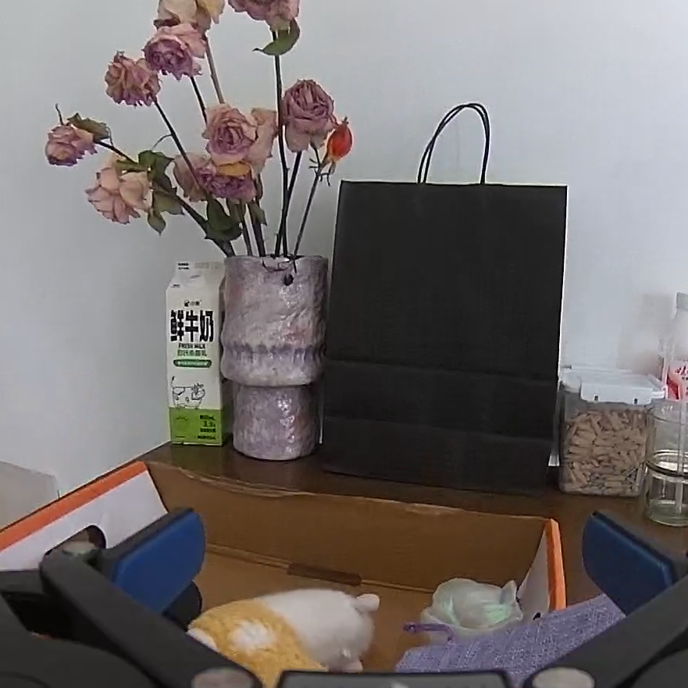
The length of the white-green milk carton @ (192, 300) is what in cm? 23.3
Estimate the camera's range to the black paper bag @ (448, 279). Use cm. 60.4
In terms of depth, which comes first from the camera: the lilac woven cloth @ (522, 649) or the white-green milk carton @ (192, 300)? lilac woven cloth
